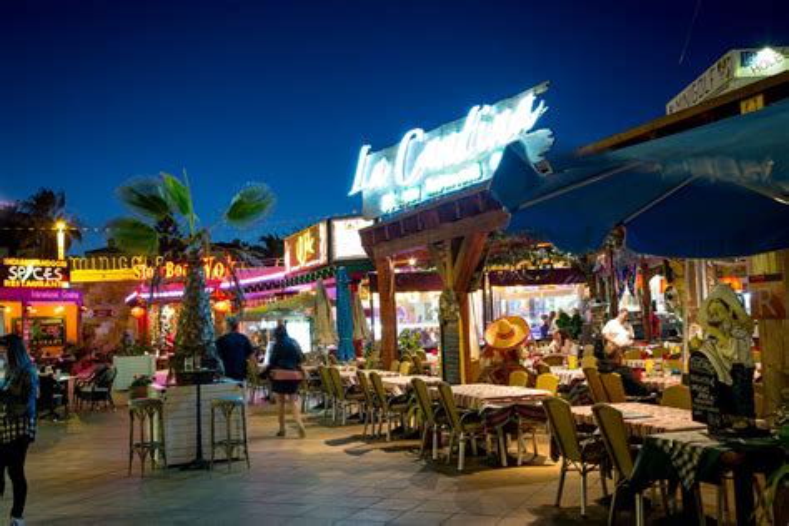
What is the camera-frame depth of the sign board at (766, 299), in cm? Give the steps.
Edges: (769, 274), (769, 319)
Physical size parallel to the image plane: about 35.3 cm
Size in the image = 319 - 274 = 45 px
Focal length: about 810 px
Distance = focal length * physical size / size in the image = 810 * 35.3 / 45 = 635.4 cm
